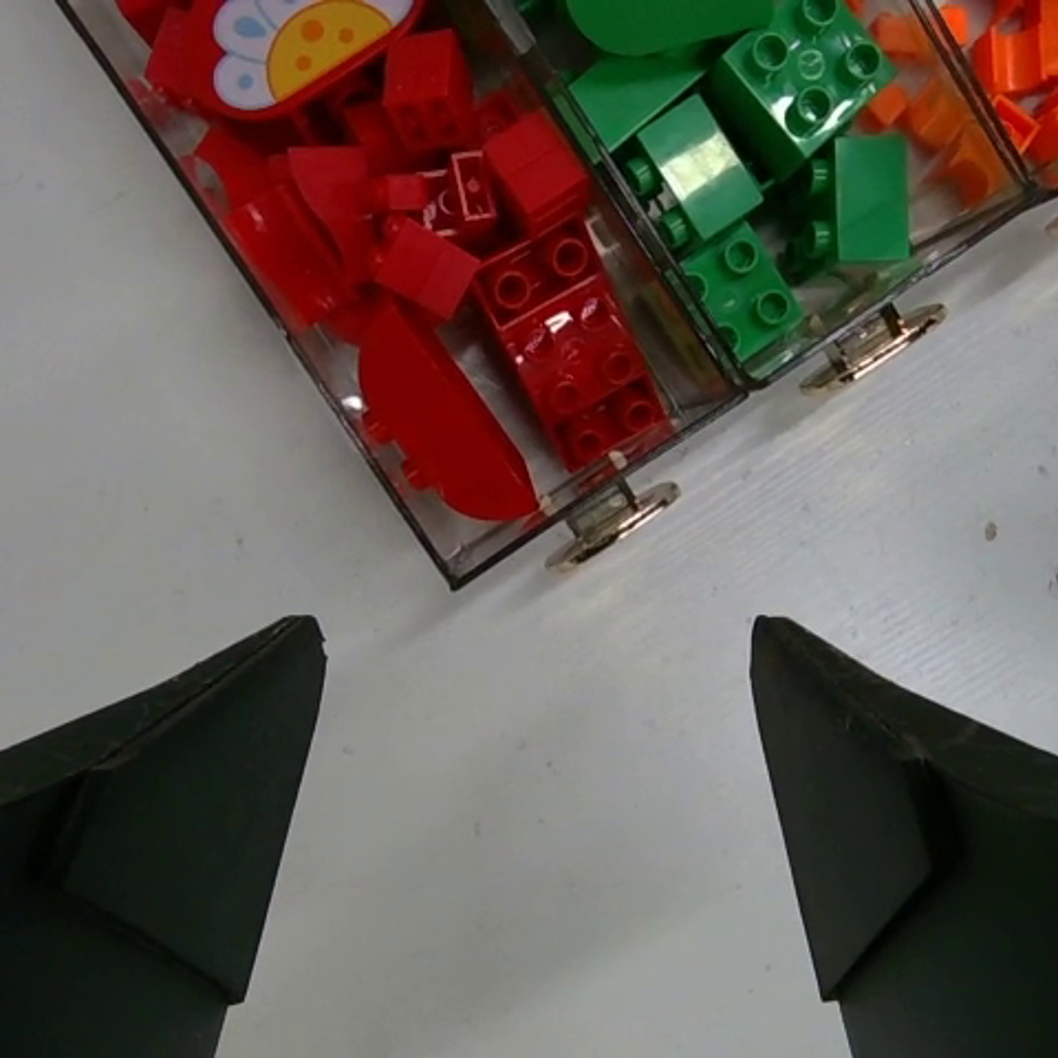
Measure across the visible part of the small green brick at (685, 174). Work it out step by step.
Real span ≈ 3.1 cm
Opposite edges: (653, 123), (722, 231)
Apparent span = √((722 − 653)² + (231 − 123)²) = 128 px
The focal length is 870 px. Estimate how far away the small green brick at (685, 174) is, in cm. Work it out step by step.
Distance from the camera = focal length × real span / apparent span = 870 × 3.1 / 128 = 21.1 cm
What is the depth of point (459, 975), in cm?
26.3
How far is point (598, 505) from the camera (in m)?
0.216
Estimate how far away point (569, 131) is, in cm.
18.9
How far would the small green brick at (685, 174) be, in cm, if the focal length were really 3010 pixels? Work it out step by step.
Distance from the camera = focal length × real span / apparent span = 3010 × 3.1 / 128 = 72.9 cm
